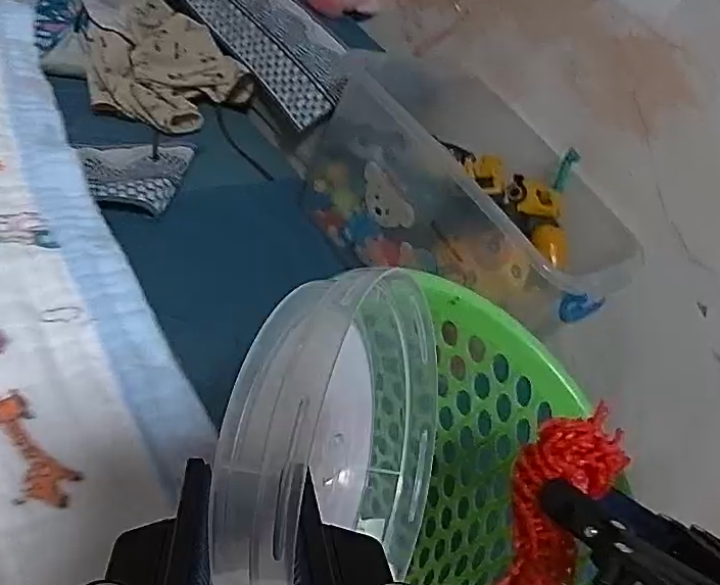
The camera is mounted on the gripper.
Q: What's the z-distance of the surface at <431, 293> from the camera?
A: 39.4 centimetres.
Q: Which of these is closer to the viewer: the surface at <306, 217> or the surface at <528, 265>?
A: The surface at <528, 265>.
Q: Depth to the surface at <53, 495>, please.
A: 19.9 centimetres.
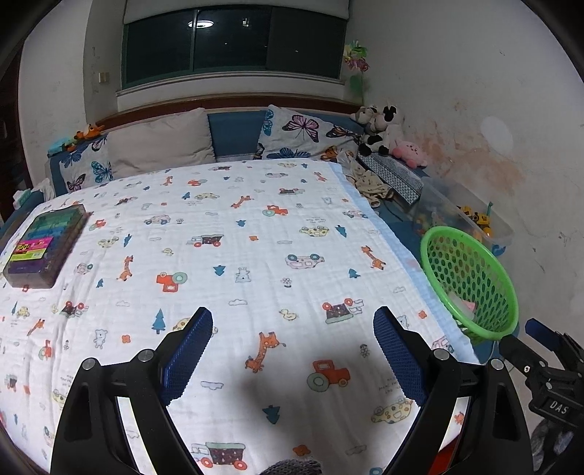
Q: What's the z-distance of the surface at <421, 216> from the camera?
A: 87.5 centimetres.
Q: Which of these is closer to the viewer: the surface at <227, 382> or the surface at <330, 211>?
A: The surface at <227, 382>.
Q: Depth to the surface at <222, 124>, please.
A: 108.9 centimetres.
